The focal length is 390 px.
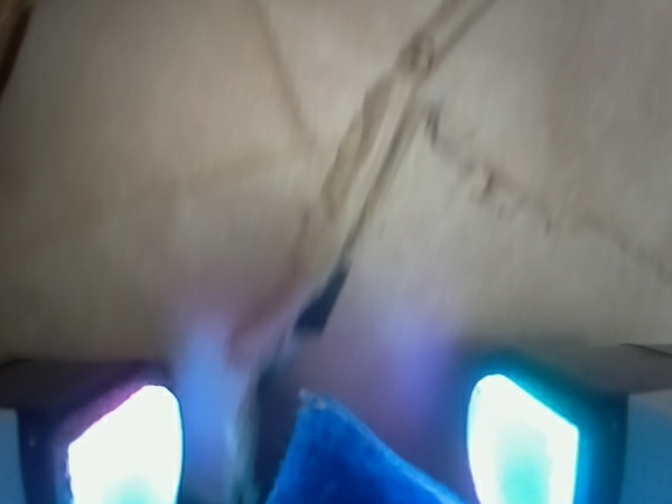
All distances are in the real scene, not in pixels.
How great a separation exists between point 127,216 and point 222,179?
2.0cm

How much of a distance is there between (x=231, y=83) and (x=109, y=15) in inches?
1.10

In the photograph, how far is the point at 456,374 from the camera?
0.257 feet

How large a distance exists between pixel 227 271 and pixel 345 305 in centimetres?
2.4

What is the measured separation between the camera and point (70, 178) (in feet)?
0.225

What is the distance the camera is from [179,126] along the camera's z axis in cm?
7.0

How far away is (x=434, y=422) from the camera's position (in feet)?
0.257

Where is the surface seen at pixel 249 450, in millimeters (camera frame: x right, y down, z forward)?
(-17, 39, 74)

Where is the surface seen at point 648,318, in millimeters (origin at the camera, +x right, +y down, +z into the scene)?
(67, 14, 82)

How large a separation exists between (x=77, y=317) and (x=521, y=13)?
0.107m

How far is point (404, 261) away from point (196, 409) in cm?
5.0

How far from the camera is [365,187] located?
74 millimetres

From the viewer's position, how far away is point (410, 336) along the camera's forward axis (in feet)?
0.252

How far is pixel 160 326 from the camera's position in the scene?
7.1cm

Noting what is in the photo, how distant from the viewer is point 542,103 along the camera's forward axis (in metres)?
0.077

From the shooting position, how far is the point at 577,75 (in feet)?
0.255

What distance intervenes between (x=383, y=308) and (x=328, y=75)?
46mm

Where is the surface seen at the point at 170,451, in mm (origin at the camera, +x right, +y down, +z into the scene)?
(-32, 39, 71)
